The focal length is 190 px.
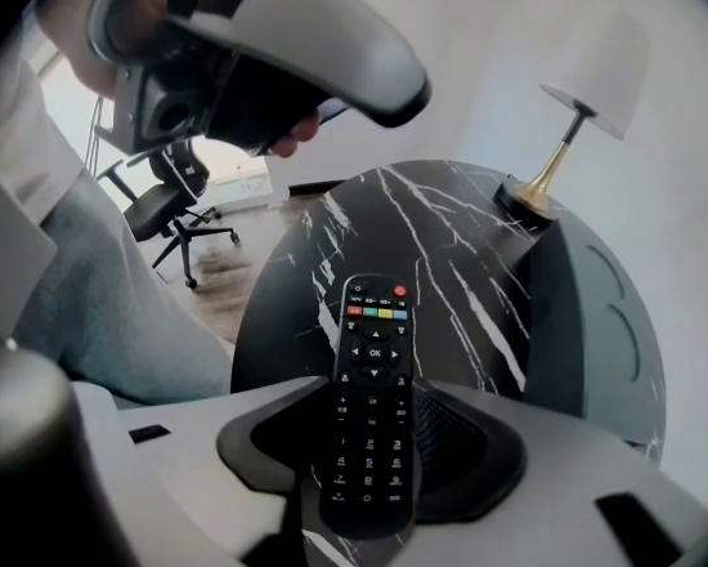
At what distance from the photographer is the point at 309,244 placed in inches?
8.55

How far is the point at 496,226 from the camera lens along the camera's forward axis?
247mm

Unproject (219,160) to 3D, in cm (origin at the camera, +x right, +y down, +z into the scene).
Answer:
(-107.1, -94.8, 123.5)

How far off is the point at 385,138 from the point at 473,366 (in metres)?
1.364

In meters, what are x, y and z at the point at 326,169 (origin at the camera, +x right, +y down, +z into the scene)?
(-0.206, -0.792, 1.249)

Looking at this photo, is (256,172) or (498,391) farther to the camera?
(256,172)

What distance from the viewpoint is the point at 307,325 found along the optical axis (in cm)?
16.7

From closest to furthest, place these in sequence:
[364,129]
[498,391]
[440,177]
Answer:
[498,391] → [440,177] → [364,129]

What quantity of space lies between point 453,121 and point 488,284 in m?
1.150

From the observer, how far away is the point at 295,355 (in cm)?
15.4

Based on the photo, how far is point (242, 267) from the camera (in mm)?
1042

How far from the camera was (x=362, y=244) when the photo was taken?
218mm

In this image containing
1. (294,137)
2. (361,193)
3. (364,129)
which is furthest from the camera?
(364,129)

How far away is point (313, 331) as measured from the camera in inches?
6.47

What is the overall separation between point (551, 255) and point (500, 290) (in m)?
0.079

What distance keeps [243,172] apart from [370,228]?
1658 millimetres

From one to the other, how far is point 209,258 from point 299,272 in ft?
4.084

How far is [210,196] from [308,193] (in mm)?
791

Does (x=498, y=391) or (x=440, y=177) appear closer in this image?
(x=498, y=391)

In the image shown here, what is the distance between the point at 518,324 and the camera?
163 millimetres

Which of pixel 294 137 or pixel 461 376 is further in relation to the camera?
pixel 461 376

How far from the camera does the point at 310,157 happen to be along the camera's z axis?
117.2 cm

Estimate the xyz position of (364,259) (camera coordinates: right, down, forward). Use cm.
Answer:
(1.1, -2.5, 20.6)
